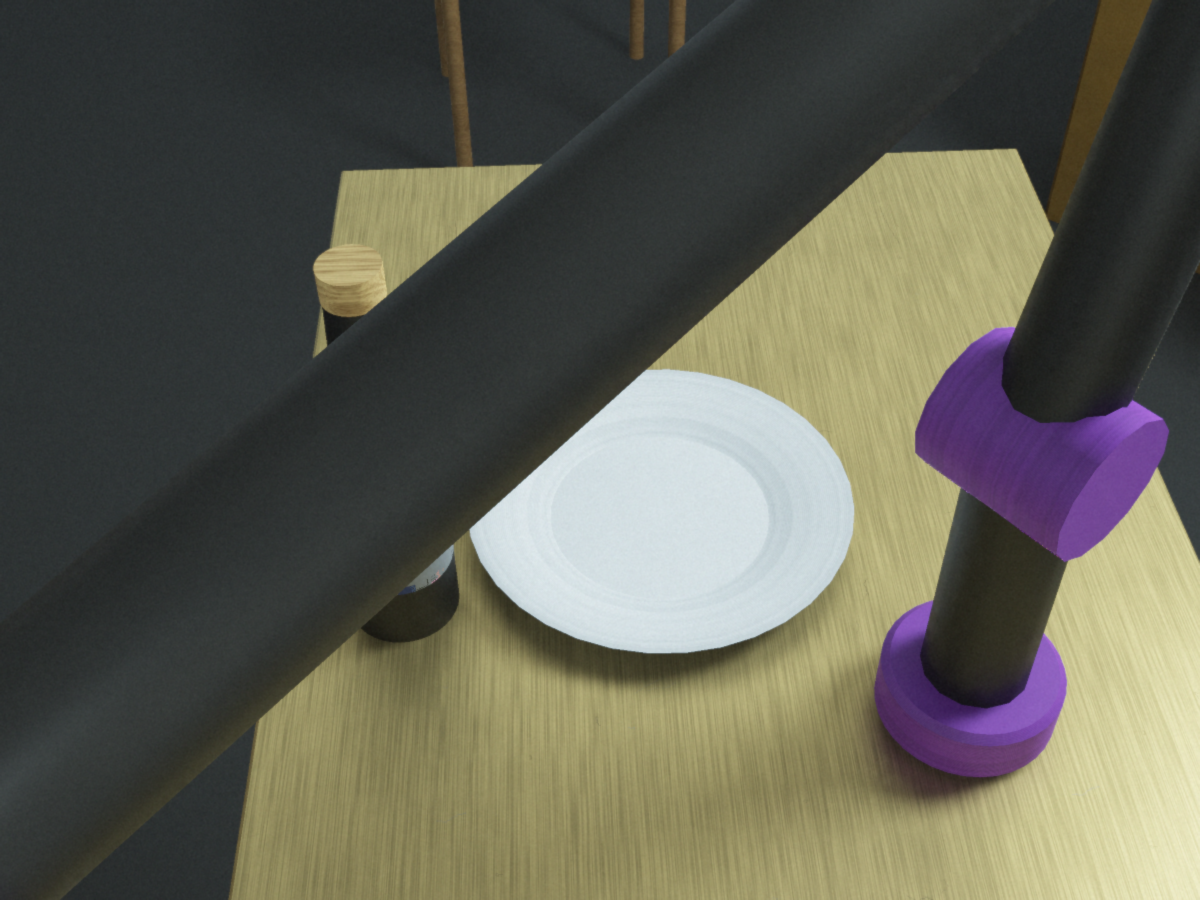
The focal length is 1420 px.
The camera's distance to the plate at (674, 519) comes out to 821 millimetres.
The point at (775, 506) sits 825 millimetres from the camera.
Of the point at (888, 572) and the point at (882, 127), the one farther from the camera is the point at (888, 572).
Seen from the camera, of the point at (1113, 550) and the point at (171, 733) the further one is the point at (1113, 550).
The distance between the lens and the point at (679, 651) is 738 millimetres.
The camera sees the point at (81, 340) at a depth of 2271 millimetres.
